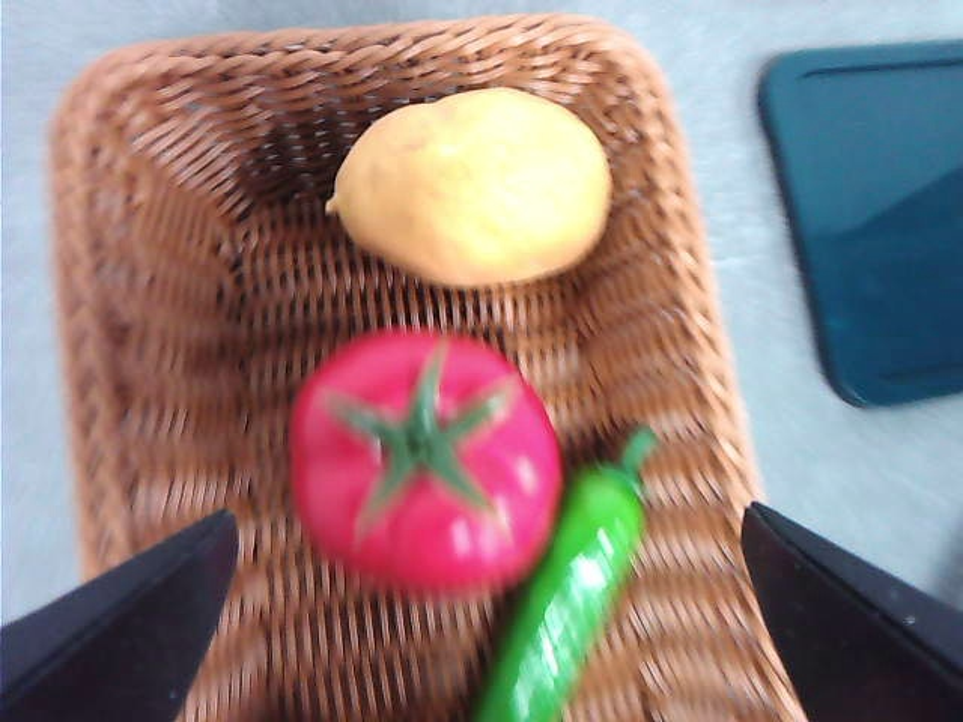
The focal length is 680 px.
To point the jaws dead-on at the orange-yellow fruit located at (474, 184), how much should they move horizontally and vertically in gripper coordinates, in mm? Left by 7 mm / up by 49 mm.
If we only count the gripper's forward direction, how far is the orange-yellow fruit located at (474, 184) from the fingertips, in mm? 111 mm.
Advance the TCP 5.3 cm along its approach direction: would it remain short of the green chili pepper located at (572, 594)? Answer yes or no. Yes.
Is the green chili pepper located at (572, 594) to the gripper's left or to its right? Right.
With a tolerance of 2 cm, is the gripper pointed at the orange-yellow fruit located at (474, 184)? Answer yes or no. No.
